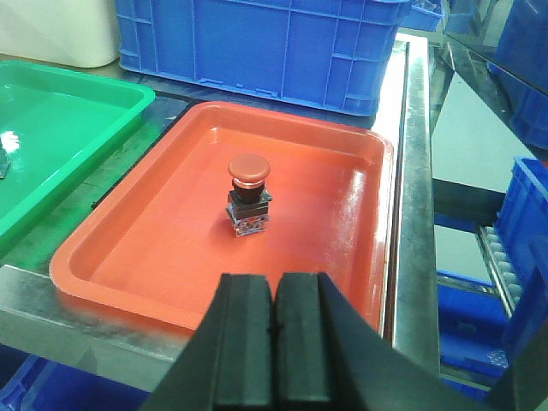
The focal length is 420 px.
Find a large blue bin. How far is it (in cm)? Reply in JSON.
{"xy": [312, 53], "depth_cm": 57.7}
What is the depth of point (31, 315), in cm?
31.1
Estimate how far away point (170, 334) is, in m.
0.306
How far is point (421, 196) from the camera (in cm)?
45.0
